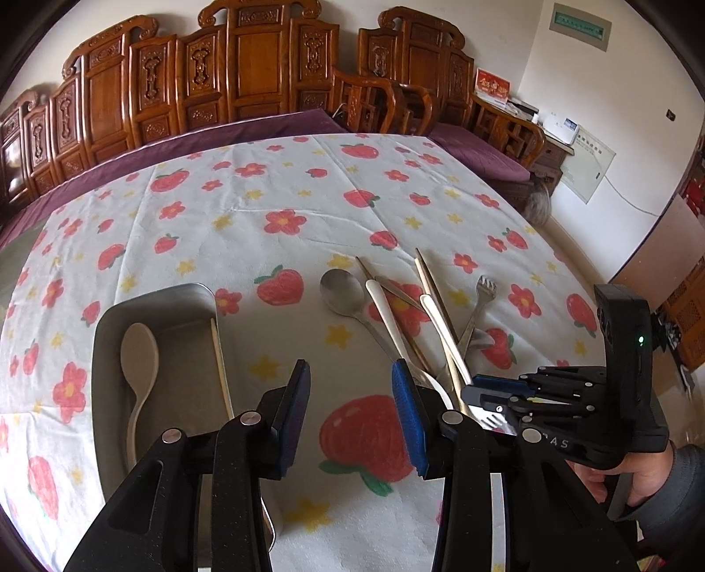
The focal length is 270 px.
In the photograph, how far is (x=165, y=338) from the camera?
213 mm

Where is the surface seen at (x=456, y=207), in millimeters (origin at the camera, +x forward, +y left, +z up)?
(418, -177, 157)

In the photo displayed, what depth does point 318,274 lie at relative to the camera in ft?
0.94

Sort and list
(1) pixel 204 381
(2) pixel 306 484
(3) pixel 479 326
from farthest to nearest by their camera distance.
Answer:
(3) pixel 479 326 > (1) pixel 204 381 > (2) pixel 306 484

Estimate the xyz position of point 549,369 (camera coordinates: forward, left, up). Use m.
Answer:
(0.186, -0.173, -0.062)

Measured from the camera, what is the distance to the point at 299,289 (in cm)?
27.2

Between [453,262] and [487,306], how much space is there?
7.3 cm

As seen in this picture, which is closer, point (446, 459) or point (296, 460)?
point (446, 459)

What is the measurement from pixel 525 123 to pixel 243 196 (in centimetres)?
130.2

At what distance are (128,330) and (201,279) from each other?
10.3 cm

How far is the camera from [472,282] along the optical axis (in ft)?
1.03

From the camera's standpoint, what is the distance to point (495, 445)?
0.228ft

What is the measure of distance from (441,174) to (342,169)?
0.20 metres

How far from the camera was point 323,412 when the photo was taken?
0.20 metres

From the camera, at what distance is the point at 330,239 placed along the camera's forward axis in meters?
0.32

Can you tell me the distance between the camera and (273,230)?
1.053 ft

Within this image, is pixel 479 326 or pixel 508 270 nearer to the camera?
pixel 479 326

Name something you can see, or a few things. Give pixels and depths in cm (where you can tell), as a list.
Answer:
- metal tray [110, 317]
- counter [282, 194]: 37.0 cm
